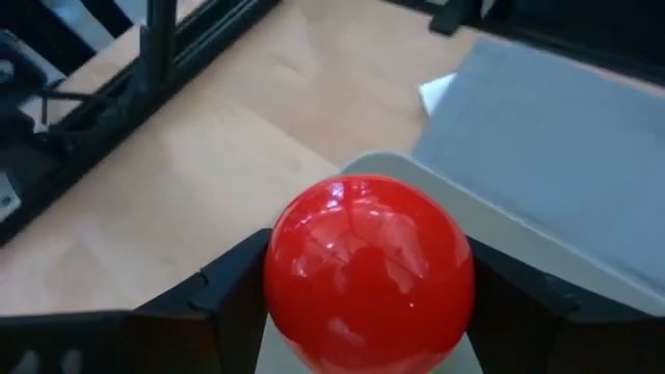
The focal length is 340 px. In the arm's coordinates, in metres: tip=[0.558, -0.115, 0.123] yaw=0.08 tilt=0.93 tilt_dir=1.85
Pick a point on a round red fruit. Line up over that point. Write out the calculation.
Round red fruit: at (363, 271)
Spot straight below the gripper: (366, 248)
Error right in the image ~ 0.004 m
Error up in the image ~ -0.019 m
Image right, in the arm's axes = (cos(yaw), sin(yaw)) = (cos(0.08), sin(0.08)) = (0.997, 0.080)
Image up, in the arm's axes = (-sin(yaw), cos(yaw)) = (-0.080, 0.997)
Move = error right * image right + error up * image up = 0.004 * (0.997, 0.080) + (-0.019) * (-0.080, 0.997) = (0.006, -0.019) m
Target = tip + move = (0.558, -0.115) + (0.006, -0.019) = (0.564, -0.134) m
Length of the move = sqrt(0.006**2 + (-0.019)**2) = 0.01992 m
Lined up already (within 0.02 m)? 0.01992 < 0.02, so yes
